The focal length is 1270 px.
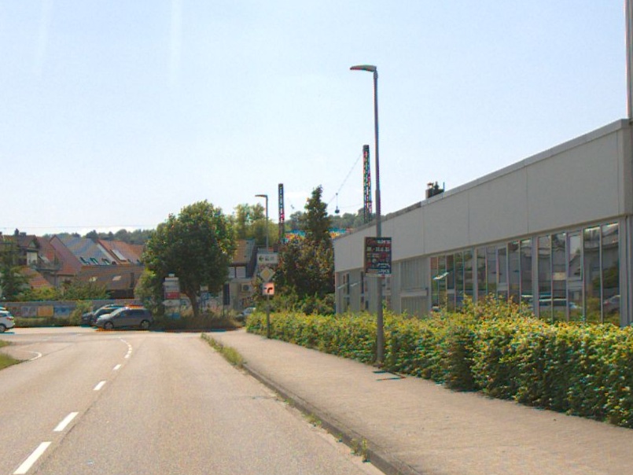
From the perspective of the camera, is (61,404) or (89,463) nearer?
(89,463)

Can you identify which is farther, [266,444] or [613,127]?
[613,127]

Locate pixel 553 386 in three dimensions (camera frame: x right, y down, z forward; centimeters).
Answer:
(309, 186, 1667)

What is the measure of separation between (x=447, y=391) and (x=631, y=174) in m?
4.82

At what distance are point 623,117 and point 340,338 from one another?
16509 mm

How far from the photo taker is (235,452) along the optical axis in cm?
1358

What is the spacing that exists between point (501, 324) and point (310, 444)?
528 centimetres

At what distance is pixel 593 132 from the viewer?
23132 mm

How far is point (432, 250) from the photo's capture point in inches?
1461

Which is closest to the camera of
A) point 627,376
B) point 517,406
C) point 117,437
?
point 627,376

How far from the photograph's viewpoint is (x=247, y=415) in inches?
739

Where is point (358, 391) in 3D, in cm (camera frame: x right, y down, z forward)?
(72, 251, 2169)

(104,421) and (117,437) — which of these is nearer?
(117,437)

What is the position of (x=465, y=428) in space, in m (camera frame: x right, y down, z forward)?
(1.70, 2.08, 14.51)

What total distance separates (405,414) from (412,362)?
386 inches

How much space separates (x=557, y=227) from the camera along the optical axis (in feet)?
84.0

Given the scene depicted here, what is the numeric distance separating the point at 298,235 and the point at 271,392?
5210 cm

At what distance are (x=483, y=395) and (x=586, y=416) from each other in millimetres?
4182

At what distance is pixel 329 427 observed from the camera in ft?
54.1

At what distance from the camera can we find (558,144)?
2509 cm

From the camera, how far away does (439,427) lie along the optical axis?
14.7 meters

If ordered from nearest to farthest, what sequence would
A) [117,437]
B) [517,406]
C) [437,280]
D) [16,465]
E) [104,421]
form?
[16,465], [117,437], [517,406], [104,421], [437,280]

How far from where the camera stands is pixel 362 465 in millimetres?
12443
